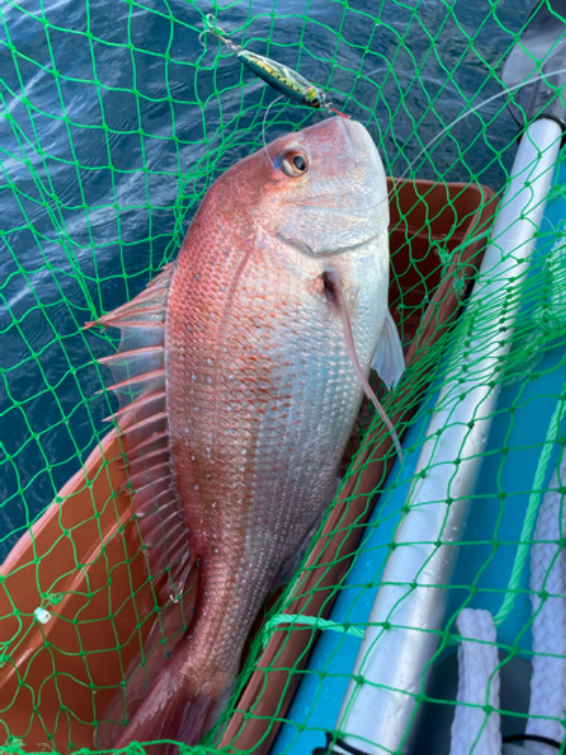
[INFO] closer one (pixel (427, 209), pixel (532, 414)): pixel (532, 414)
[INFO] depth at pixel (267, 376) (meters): 0.406
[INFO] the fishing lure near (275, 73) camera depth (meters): 0.512
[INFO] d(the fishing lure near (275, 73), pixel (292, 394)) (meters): 0.266
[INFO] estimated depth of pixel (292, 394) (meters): 0.410
